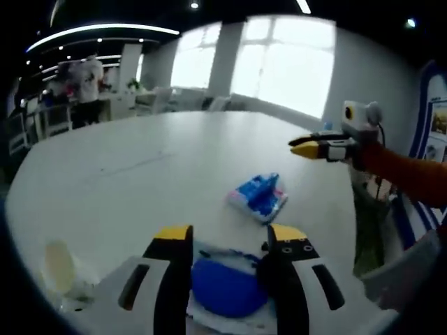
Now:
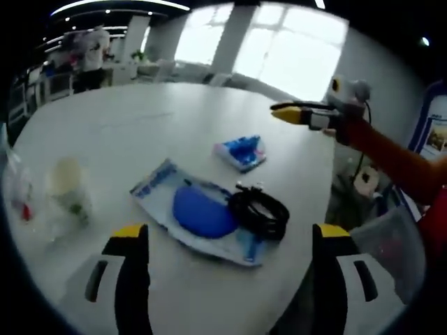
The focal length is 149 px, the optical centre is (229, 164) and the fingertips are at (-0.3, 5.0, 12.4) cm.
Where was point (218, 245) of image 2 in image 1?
[250, 323]
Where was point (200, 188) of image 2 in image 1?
[219, 259]
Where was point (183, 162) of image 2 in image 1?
[193, 222]
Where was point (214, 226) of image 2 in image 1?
[243, 304]
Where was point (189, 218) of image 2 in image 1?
[214, 300]
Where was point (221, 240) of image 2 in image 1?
[253, 316]
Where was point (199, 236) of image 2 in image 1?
[228, 318]
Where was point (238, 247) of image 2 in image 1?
[272, 320]
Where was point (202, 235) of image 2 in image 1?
[231, 317]
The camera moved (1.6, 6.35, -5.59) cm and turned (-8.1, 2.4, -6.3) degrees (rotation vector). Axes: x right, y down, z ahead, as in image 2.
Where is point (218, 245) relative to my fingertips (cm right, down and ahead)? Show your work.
Match in image 1: (250, 323)
Lens distortion: too large to triangulate
Depth ≈ 17.6 cm
Right of the camera ≈ -1.5 cm
Down from the camera ≈ 10.8 cm
From the fingertips = (right, down, depth) - fingertips = (-1.5, 10.8, 17.6) - (-0.3, 5.0, 12.4) = (-1.2, 5.8, 5.2) cm
Between the fingers? no
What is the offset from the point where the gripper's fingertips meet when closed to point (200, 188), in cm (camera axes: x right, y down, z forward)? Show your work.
Match in image 1: (219, 259)
Lens distortion: too large to triangulate
Depth ≈ 25.5 cm
Right of the camera ≈ -5.2 cm
Down from the camera ≈ 4.4 cm
From the fingertips = (right, down, depth) - fingertips = (-5.2, 4.4, 25.5) - (-0.3, 5.0, 12.4) = (-4.9, -0.6, 13.1) cm
Between the fingers? no
